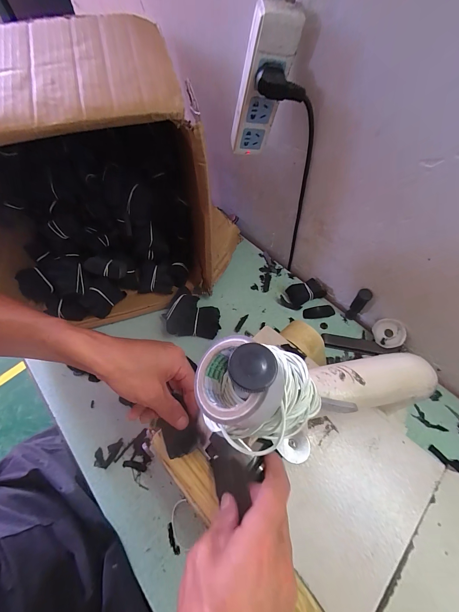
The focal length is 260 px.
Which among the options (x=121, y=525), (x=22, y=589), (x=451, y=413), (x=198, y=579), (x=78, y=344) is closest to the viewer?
(x=198, y=579)

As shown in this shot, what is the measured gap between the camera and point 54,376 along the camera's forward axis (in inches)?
19.15

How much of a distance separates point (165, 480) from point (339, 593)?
0.256m

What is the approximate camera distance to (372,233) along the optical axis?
0.398 m

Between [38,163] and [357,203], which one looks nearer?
[357,203]

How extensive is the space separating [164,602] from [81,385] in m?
0.331

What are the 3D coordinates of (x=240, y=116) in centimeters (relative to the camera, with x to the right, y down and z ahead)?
(1.6, -27.7, 38.1)

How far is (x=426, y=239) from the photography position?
0.345 m

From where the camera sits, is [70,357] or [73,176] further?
[73,176]

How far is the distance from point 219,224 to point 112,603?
58.4cm

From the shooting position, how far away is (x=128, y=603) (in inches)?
12.74

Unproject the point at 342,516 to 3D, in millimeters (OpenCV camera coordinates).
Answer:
(113, 210, 260)

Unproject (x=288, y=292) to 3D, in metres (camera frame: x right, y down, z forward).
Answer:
(0.126, -0.029, 0.553)

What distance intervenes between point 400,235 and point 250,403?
0.365 m

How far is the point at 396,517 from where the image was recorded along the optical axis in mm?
258

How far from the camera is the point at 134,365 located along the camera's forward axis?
10.14 inches

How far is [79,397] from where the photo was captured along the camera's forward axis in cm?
46.7

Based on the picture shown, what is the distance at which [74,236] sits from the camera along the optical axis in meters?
0.537

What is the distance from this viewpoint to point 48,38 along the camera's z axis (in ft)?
0.953

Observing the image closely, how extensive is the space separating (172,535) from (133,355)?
29.2cm

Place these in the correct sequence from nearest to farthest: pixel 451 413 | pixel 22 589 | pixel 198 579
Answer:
pixel 198 579
pixel 22 589
pixel 451 413

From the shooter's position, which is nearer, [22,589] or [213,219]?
[22,589]

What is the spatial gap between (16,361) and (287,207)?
1532mm
